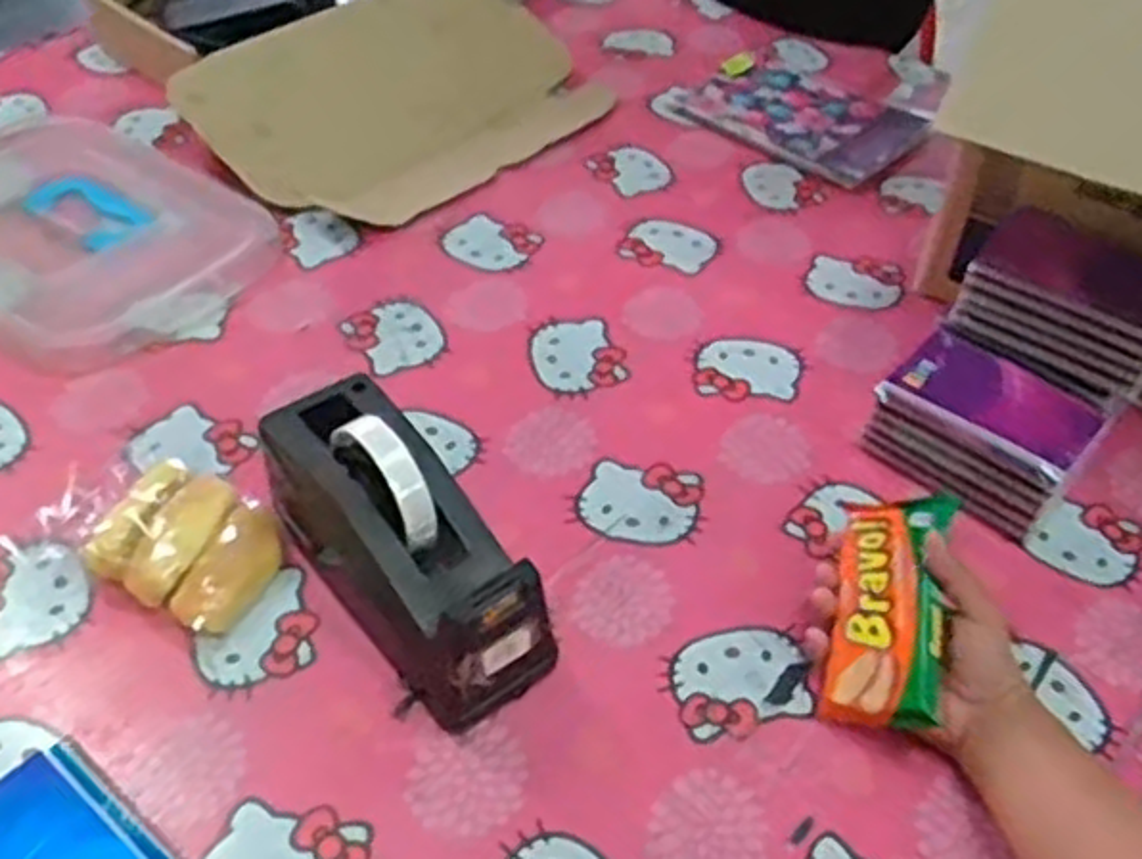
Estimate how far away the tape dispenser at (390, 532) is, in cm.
64.4
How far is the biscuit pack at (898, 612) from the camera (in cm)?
63.8
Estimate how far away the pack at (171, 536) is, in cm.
67.5
